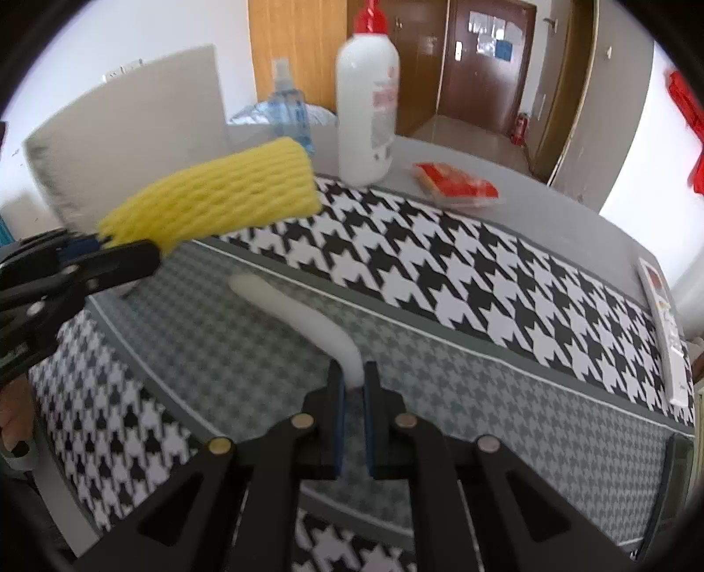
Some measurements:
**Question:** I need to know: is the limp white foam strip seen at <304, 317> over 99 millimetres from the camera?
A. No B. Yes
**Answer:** B

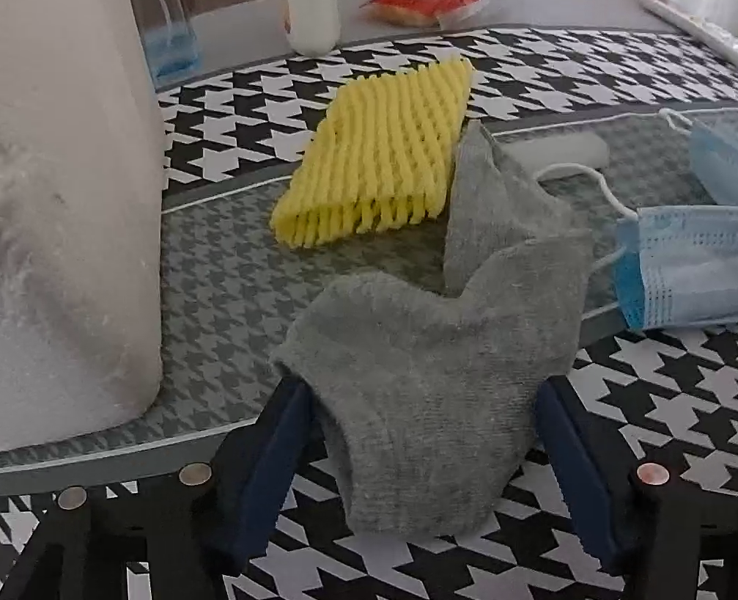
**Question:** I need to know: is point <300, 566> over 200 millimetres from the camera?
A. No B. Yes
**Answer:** A

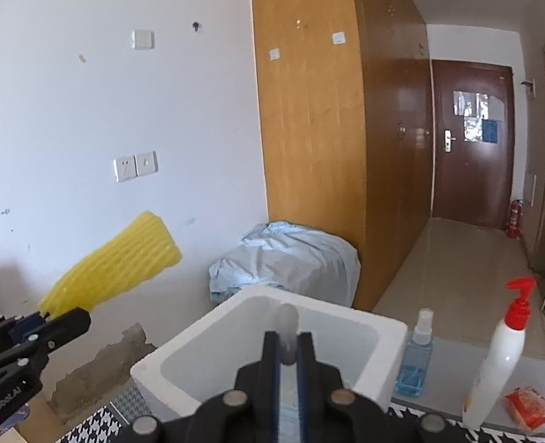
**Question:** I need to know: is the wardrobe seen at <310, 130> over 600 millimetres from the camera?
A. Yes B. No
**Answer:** A

